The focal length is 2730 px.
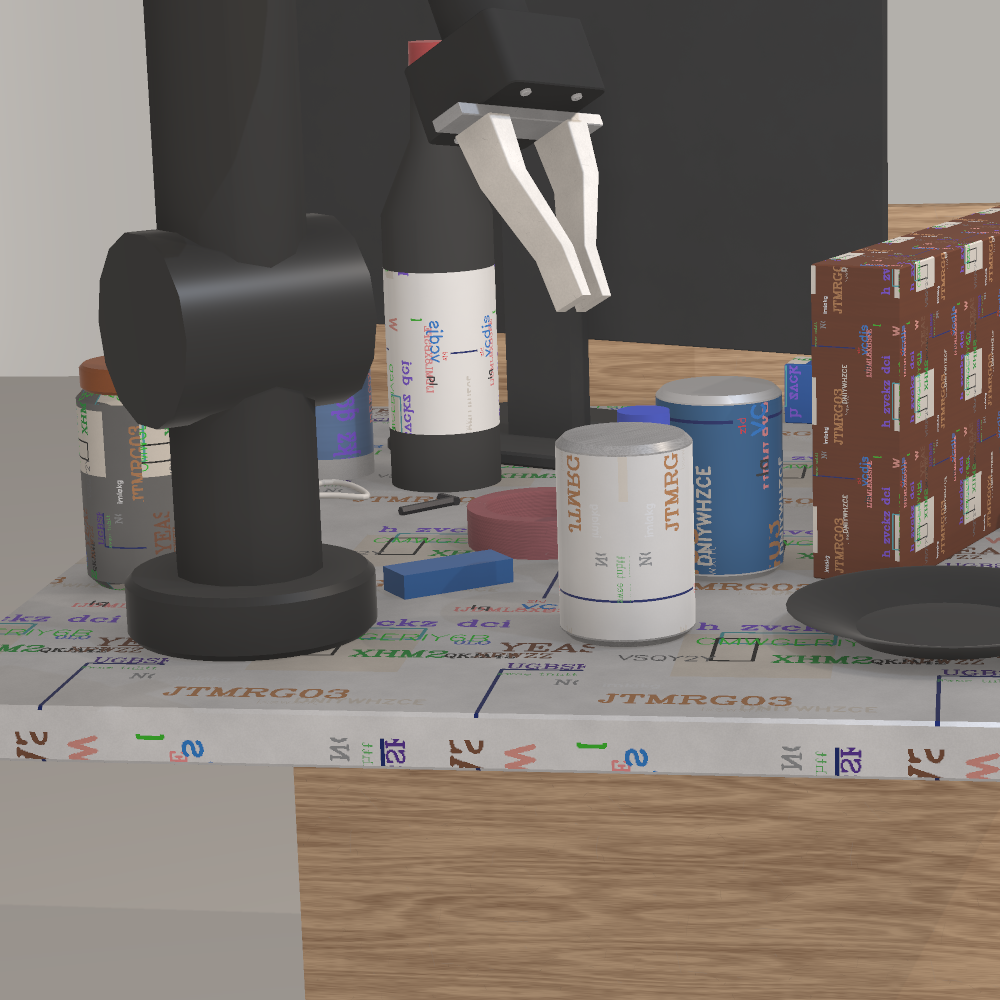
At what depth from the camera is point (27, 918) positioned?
3.010 meters

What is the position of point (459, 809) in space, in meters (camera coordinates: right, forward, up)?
(-0.034, 2.277, -0.258)

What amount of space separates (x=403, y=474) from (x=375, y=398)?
13.85 inches

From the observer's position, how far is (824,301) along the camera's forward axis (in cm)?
155.5

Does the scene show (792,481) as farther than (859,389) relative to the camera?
Yes

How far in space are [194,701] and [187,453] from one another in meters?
0.152

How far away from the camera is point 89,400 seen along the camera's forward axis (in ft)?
5.243

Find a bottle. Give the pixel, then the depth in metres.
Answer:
(440, 319), 1.830 metres

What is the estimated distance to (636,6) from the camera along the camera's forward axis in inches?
74.67

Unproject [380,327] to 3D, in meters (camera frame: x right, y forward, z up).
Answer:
(-0.096, 2.197, 0.139)

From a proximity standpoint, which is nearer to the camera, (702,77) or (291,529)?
(291,529)

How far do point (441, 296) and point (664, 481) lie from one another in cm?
42.1

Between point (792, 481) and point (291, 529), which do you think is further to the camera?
point (792, 481)

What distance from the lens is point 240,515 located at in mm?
1470

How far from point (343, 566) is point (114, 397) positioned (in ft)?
0.607

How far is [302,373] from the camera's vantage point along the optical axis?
57.58 inches

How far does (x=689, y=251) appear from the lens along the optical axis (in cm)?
191.2

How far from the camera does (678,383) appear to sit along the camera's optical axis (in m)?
1.615
